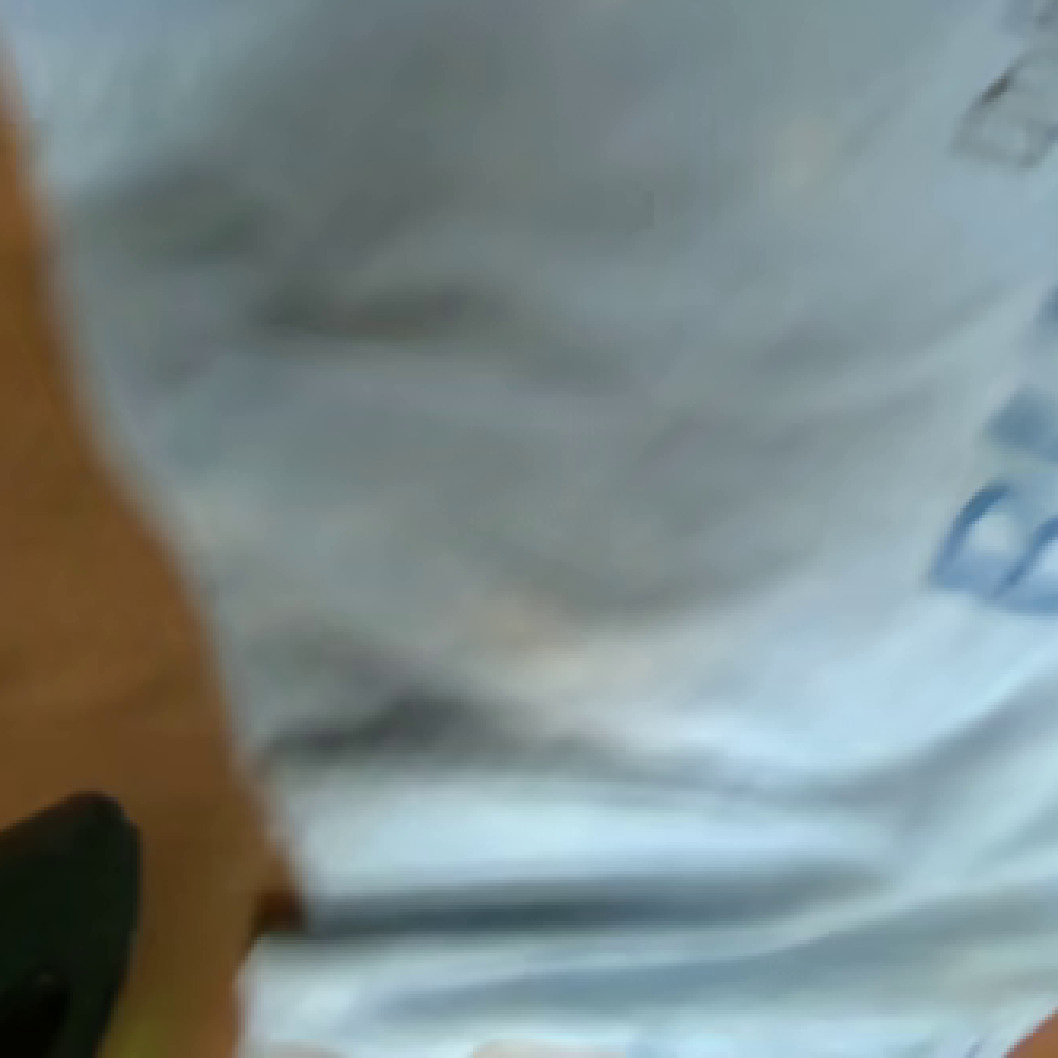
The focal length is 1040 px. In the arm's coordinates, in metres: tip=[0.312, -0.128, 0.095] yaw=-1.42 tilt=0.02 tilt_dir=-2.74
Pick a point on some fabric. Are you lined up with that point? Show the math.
Fabric: at (862, 379)
Going straight down, the gripper lands at: (623, 415)
Offset right in the picture ≈ 0.042 m
Offset up in the picture ≈ 0.007 m
Picture right, in the arm's axes = (cos(yaw), sin(yaw)) = (cos(-1.42), sin(-1.42)) = (0.150, -0.989)
Picture up, in the arm's axes = (-sin(yaw), cos(yaw)) = (0.989, 0.150)
Move = offset right * picture right + offset up * picture up = 0.042 * (0.150, -0.989) + 0.007 * (0.989, 0.150) = (0.013, -0.040) m
Target = tip + move = (0.312, -0.128) + (0.013, -0.040) = (0.325, -0.168) m
Length of the move = sqrt(0.013^2 + (-0.040)^2) = 0.042 m
Lined up (within 0.02 m)? 0.042 >= 0.02, so no
